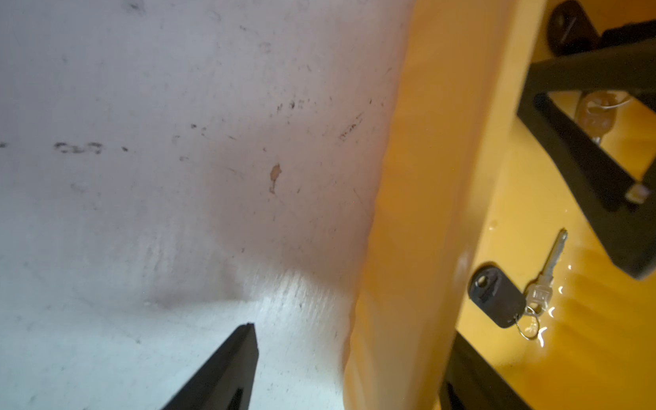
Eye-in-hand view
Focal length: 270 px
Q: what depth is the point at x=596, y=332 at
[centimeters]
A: Looks like 15.2 cm.
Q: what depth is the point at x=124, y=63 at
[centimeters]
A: About 8.2 cm.
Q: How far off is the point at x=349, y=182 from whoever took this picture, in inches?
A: Estimated at 4.4 in.
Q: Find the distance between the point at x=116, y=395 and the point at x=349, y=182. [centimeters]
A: Looks like 12.0 cm.
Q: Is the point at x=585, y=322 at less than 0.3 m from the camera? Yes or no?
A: Yes.
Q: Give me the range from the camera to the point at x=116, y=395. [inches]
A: Estimated at 4.4 in.
